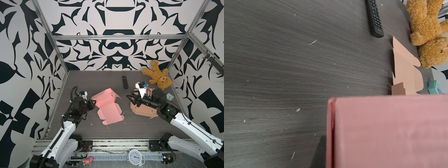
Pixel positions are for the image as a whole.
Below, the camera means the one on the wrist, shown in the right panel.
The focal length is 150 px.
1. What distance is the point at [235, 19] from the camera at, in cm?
19.2cm
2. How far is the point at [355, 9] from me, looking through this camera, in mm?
388mm
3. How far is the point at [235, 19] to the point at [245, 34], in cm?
2.2cm
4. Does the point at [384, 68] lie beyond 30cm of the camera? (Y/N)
Y
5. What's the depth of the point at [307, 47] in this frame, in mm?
266mm
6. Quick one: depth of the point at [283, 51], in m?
0.234m
